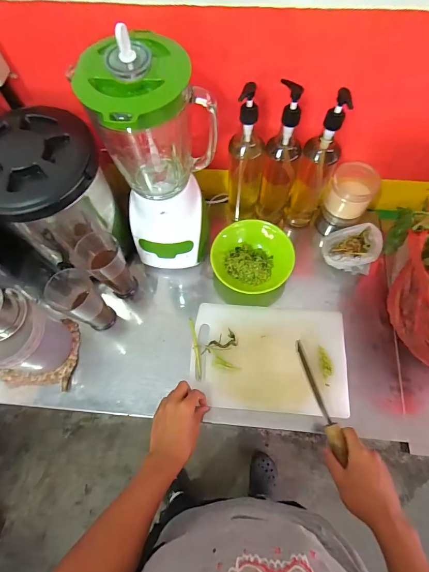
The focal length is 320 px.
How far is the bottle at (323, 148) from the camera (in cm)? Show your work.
Opposite edges: (349, 89), (289, 226)
Actual size ≈ 29.5 cm
Apparent size = √((349 - 289)² + (226 - 89)²) = 150 px
Depth = focal length · actual size / apparent size = 320 · 29.5 / 150 = 62.9 cm
